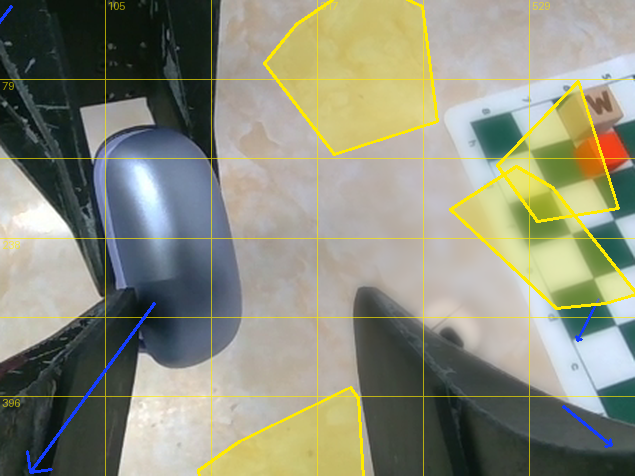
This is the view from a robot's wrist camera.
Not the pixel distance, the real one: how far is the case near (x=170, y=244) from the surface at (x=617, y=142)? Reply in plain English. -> They're about 44 centimeters apart.
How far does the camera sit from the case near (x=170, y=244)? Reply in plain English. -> Close to 15 centimeters.
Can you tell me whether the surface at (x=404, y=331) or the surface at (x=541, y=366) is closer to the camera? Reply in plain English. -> Looks like the surface at (x=404, y=331).
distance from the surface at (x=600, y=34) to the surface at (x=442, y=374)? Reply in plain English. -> My estimate is 54 centimeters.
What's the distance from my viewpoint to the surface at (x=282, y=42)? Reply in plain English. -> Looks like 52 centimeters.
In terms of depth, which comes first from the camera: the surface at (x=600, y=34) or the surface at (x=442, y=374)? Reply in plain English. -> The surface at (x=442, y=374), it seems.
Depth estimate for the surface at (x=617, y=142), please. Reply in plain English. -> About 48 centimeters from the camera.
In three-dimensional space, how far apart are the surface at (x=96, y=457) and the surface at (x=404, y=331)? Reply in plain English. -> Looks like 6 centimeters.
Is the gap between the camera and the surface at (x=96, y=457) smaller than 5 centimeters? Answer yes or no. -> No.
